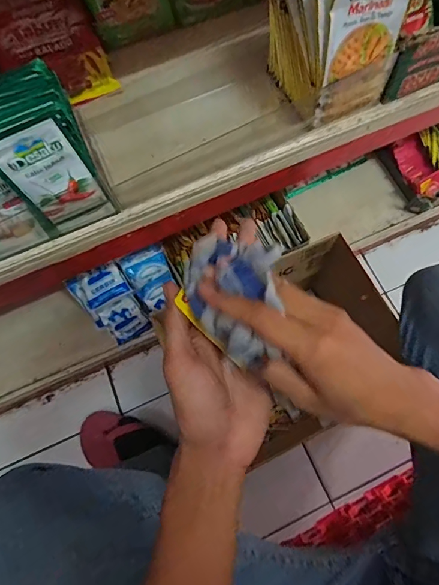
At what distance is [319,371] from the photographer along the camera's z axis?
0.28 metres

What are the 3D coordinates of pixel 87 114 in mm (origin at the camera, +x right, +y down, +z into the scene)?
(-150, -205, 462)

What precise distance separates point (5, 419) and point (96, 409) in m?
0.18

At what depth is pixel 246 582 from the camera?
380 millimetres

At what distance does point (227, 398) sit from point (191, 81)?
1.242ft

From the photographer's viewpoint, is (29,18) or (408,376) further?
(29,18)

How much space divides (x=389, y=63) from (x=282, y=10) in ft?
0.39

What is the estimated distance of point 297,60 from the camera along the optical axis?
38.4 cm

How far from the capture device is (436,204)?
802 mm

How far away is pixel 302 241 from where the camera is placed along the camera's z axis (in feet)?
2.49

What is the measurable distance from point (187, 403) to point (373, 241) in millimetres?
686

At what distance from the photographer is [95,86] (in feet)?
1.51

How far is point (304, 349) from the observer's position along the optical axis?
279mm

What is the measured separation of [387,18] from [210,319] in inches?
12.05

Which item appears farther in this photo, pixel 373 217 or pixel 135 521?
pixel 373 217

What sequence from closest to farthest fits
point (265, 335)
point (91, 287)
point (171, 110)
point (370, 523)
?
point (265, 335) < point (171, 110) < point (370, 523) < point (91, 287)

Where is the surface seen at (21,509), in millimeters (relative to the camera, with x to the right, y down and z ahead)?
(-153, 168, 343)

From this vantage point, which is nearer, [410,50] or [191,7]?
[410,50]

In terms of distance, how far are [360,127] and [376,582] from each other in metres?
0.45

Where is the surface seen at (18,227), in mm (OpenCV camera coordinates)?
(-191, -63, 396)

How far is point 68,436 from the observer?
0.81m

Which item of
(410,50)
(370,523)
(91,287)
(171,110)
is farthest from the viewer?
(91,287)

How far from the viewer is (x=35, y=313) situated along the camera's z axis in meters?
0.85
